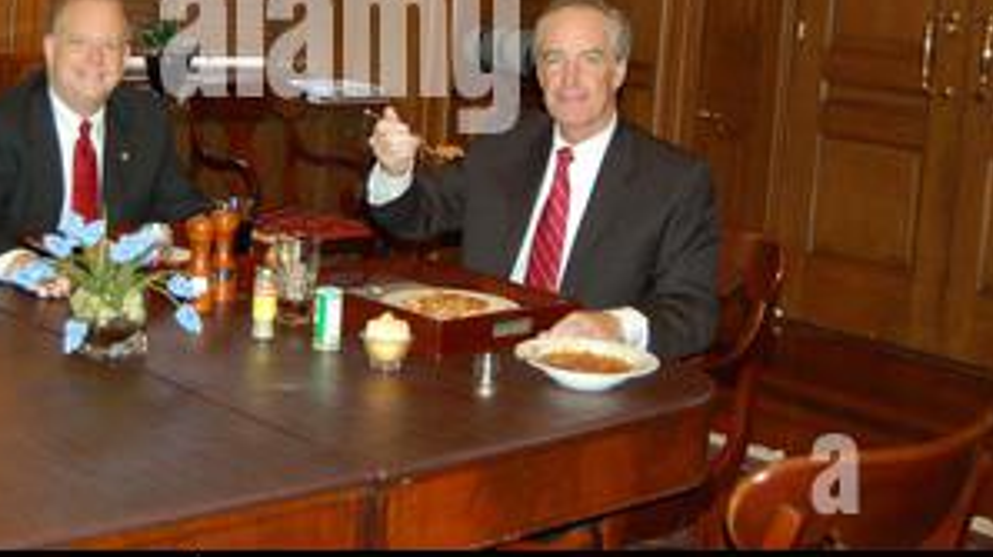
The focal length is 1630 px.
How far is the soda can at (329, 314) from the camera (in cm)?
261.6
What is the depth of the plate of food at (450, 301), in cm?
275.5
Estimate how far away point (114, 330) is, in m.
2.453
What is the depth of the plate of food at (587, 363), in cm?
249.9
